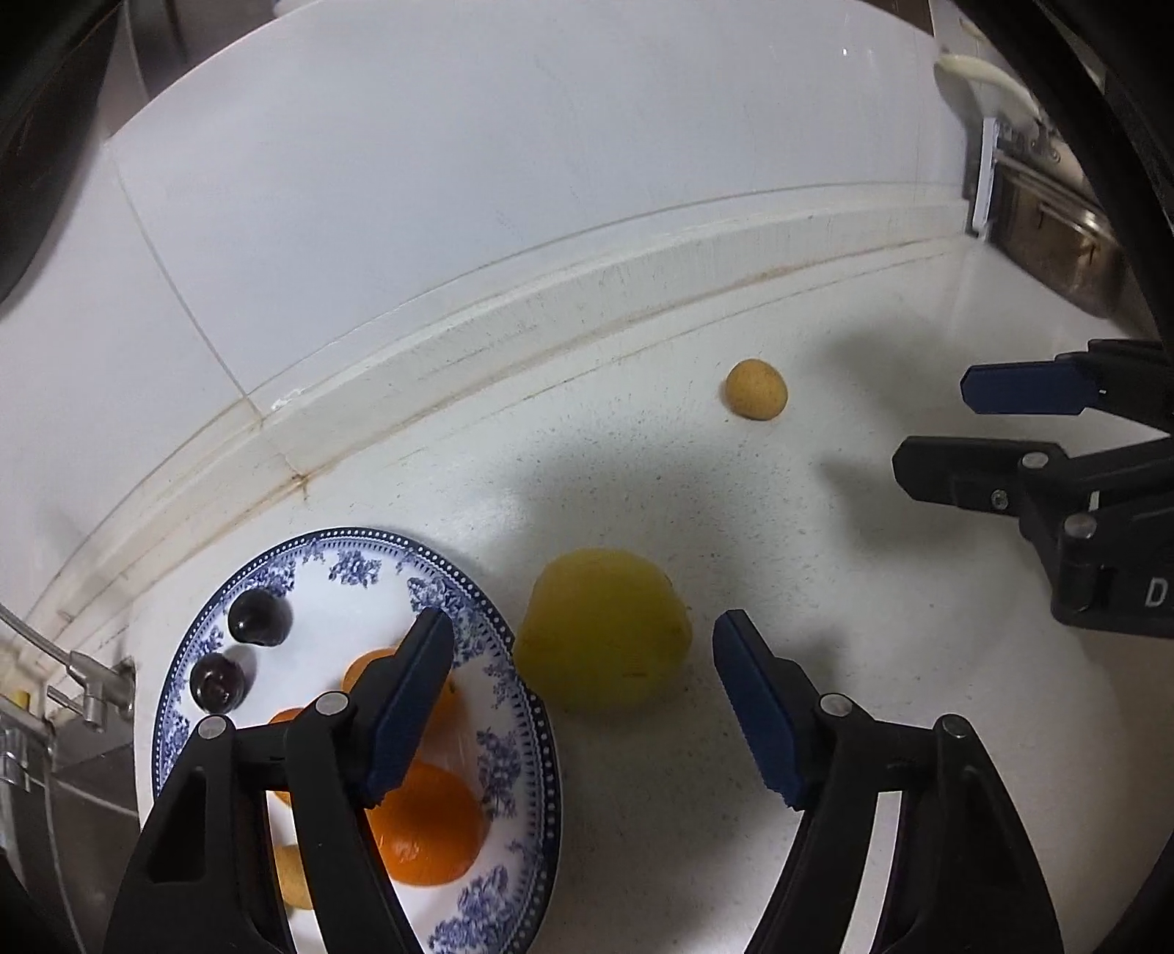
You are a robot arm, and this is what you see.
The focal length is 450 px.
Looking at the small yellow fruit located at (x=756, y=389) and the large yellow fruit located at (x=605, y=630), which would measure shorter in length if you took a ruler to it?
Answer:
the small yellow fruit
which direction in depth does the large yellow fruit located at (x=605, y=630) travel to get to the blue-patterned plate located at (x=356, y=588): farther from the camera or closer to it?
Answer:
farther
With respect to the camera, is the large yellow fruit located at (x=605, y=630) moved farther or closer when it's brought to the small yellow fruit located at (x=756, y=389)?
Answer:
farther
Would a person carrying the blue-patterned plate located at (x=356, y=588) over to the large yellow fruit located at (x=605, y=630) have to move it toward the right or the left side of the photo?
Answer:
right
